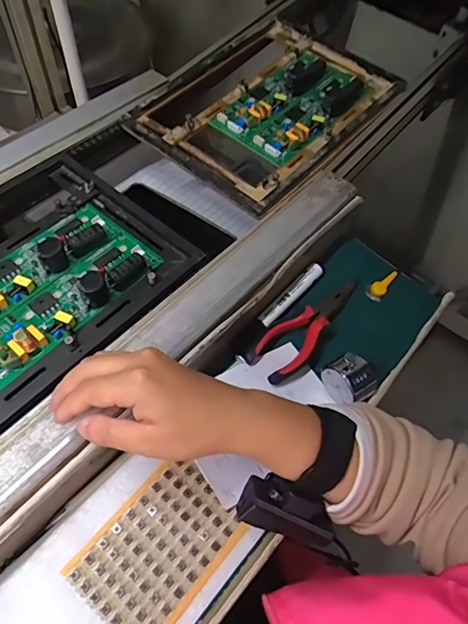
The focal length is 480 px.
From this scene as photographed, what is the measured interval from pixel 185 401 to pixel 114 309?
170mm

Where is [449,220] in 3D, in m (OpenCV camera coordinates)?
(0.407, -0.174, 0.902)

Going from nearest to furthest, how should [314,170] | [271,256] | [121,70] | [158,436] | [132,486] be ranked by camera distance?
[158,436] → [132,486] → [271,256] → [314,170] → [121,70]

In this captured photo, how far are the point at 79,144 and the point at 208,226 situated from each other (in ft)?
0.59

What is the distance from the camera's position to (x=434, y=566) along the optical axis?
35.1cm

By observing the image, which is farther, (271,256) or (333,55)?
(333,55)

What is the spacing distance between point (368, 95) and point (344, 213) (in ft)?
0.73

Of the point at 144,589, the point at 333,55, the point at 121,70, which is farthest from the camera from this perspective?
the point at 121,70

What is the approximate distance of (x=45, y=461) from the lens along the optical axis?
0.34 metres

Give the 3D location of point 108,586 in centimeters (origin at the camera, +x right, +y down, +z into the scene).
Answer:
(-9.2, 20.2, 35.2)

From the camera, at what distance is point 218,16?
1165 mm

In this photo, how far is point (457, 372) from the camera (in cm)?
144.6

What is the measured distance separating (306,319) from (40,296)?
25.7 centimetres

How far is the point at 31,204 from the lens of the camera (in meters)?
0.56

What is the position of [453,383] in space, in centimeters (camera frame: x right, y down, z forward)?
(67.7, 22.2, 147.5)

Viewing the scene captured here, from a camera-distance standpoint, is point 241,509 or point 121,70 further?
point 121,70

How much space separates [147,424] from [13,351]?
16.2 cm

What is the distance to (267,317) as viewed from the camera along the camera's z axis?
49.0cm

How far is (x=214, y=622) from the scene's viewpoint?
13.31 inches

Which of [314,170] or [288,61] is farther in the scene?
[288,61]

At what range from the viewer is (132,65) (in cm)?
108.9

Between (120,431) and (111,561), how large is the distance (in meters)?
0.13

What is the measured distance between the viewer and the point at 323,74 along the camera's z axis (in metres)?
0.68
